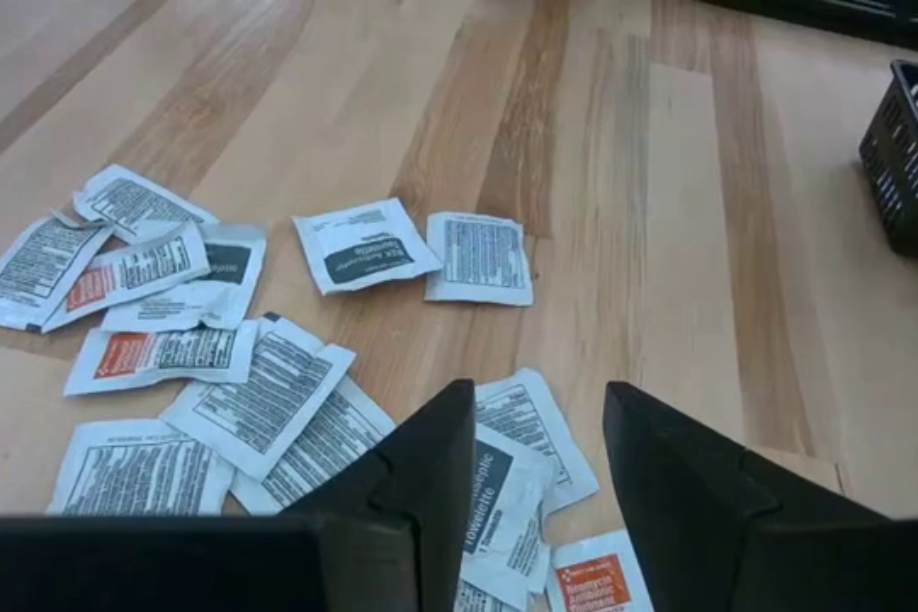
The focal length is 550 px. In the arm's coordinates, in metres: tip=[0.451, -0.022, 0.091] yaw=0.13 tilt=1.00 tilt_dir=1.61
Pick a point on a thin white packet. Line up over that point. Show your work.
Thin white packet: at (126, 359)
Where the gripper would land: (479, 528)
Offset right in the picture ≈ -0.131 m
Offset up in the picture ≈ 0.054 m
Picture right, in the arm's axes = (cos(yaw), sin(yaw)) = (cos(0.13), sin(0.13)) = (0.992, 0.130)
Picture up, in the arm's axes = (-sin(yaw), cos(yaw)) = (-0.130, 0.992)
Move = offset right × picture right + offset up × picture up = -0.131 × (0.992, 0.130) + 0.054 × (-0.130, 0.992) = (-0.137, 0.037) m
Target = tip + move = (0.451, -0.022) + (-0.137, 0.037) = (0.314, 0.015) m
Length of the move = √((-0.137)² + 0.037²) = 0.142 m
Lined up already (within 0.02 m)? 0.142 ≥ 0.02, so no
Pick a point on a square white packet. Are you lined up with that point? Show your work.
Square white packet: at (119, 198)
Where the gripper would land: (479, 528)
Offset right in the picture ≈ -0.165 m
Offset up in the picture ≈ 0.137 m
Picture right, in the arm's axes = (cos(yaw), sin(yaw)) = (cos(0.13), sin(0.13)) = (0.992, 0.130)
Picture up, in the arm's axes = (-sin(yaw), cos(yaw)) = (-0.130, 0.992)
Move = offset right × picture right + offset up × picture up = -0.165 × (0.992, 0.130) + 0.137 × (-0.130, 0.992) = (-0.181, 0.114) m
Target = tip + move = (0.451, -0.022) + (-0.181, 0.114) = (0.270, 0.092) m
Length of the move = √((-0.181)² + 0.114²) = 0.214 m
Lined up (within 0.02 m)? 0.214 ≥ 0.02, so no
